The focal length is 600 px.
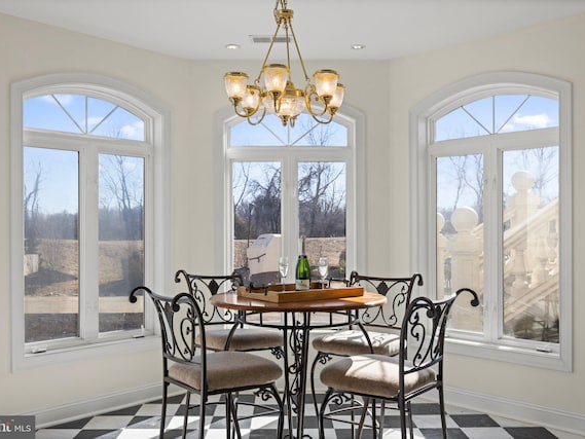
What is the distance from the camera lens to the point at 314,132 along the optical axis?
5015 millimetres

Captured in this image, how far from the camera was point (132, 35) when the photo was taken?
4.26 metres

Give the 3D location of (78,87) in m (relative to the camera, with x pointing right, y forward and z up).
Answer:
(-1.54, 4.33, 0.95)

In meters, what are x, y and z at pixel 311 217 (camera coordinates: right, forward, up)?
(0.16, 5.02, 0.02)

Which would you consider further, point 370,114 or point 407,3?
point 370,114

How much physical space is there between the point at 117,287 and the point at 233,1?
2309mm

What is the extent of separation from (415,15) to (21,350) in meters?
3.34

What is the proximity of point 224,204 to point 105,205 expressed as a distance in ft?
3.12

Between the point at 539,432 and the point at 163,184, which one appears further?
the point at 163,184

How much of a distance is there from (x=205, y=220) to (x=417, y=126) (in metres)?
1.87

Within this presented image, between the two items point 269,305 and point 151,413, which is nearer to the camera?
point 269,305

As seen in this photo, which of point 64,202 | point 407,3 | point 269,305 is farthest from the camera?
point 64,202

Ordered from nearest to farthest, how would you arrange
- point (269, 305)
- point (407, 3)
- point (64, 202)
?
point (269, 305) → point (407, 3) → point (64, 202)

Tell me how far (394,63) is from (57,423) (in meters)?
3.68

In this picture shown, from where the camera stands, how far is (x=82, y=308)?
438 centimetres

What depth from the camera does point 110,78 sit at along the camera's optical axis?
4.39 metres

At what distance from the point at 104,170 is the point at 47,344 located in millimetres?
1327

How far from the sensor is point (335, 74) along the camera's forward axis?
2.97m

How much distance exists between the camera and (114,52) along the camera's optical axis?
4.42 m

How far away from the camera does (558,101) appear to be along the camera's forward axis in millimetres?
4022

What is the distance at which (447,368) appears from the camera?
4542 millimetres

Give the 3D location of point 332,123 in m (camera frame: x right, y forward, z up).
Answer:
(0.34, 5.05, 0.81)

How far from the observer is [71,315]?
434 centimetres
